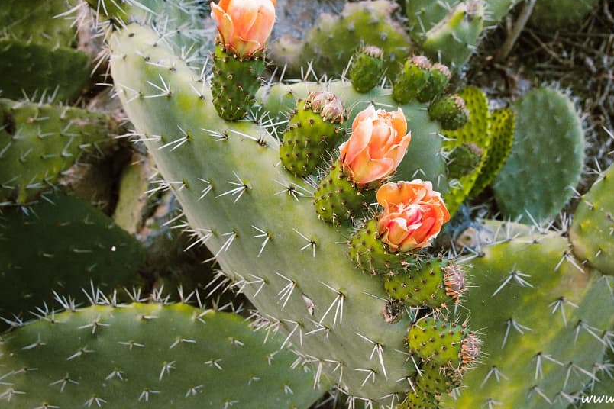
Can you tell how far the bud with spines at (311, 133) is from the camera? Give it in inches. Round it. Depth: 20 inches.
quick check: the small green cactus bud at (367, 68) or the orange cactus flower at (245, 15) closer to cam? Closer: the orange cactus flower
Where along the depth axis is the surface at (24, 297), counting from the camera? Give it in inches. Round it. Close to 30 inches.
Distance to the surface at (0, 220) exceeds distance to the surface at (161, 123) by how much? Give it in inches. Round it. Around 6 inches, I think.
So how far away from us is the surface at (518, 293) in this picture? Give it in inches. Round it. That's 26 inches.
